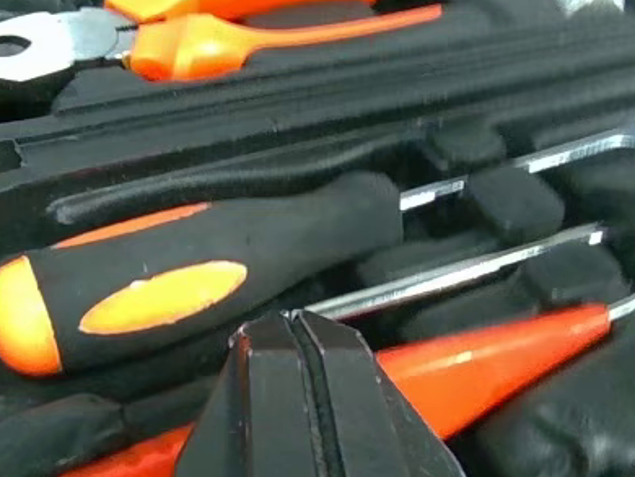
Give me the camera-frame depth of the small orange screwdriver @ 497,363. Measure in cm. Its depth is about 11.9 cm.
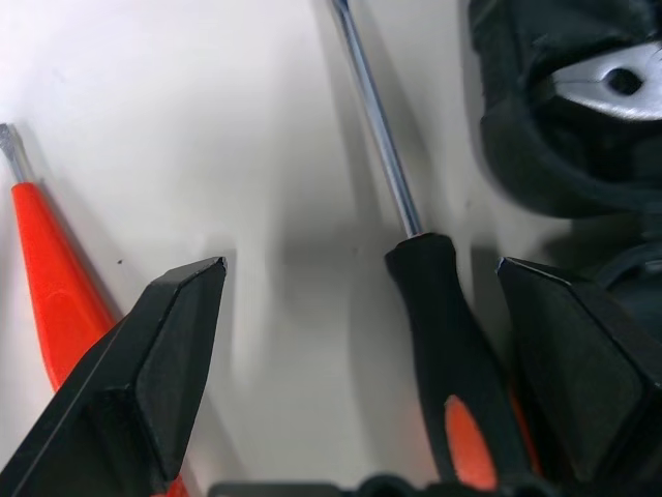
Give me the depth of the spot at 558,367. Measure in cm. Its depth is about 7.5 cm.
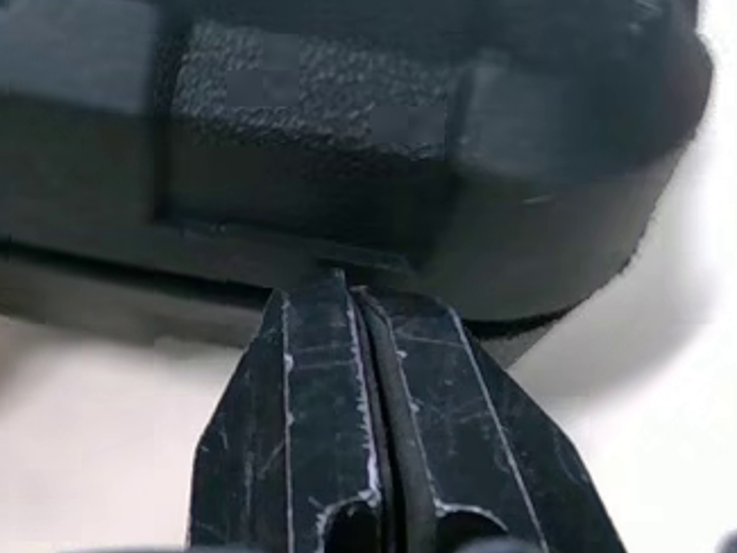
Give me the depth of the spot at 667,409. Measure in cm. Its depth is about 12.4 cm.
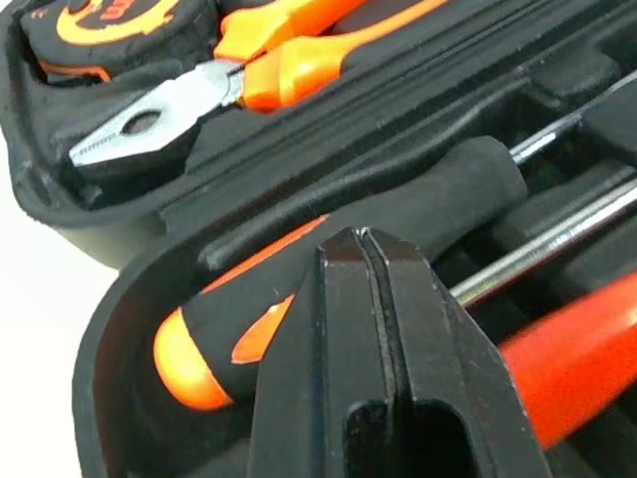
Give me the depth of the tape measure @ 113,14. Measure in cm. Its depth is about 16.2 cm.
